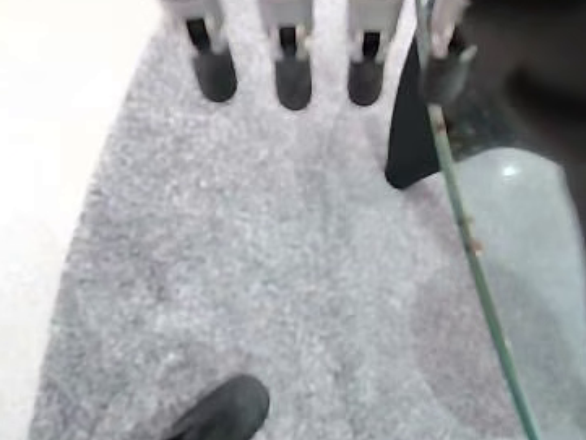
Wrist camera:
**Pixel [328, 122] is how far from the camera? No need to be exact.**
roughly 73 cm

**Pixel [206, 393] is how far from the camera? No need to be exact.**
roughly 58 cm

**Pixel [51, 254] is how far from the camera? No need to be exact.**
roughly 63 cm

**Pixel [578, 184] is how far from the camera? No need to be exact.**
roughly 7 cm

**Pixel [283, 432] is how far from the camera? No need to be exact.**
roughly 57 cm

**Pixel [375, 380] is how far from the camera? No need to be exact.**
roughly 60 cm

